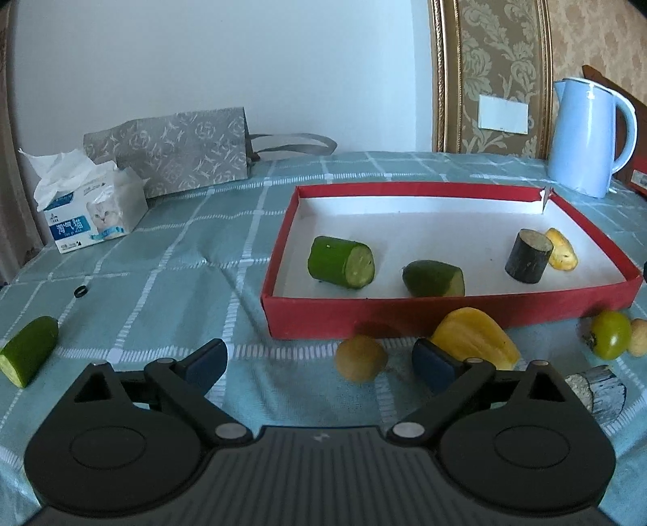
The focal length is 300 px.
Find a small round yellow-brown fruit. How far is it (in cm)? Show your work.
Location: (360, 358)
Opposite edges: (341, 376), (378, 342)
Apparent size = √((378 - 341)² + (376 - 342)²) = 50 px
Actual size ≈ 2.6 cm
Depth = focal length · actual size / apparent size = 300 · 2.6 / 50 = 15.6 cm
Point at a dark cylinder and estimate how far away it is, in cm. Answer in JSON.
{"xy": [528, 255], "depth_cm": 20.1}
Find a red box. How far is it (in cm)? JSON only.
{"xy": [411, 315], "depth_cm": 16.2}
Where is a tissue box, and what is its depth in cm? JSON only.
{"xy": [93, 211], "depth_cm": 29.9}
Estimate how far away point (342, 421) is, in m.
0.136
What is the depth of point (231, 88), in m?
0.620
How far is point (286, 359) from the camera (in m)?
0.172
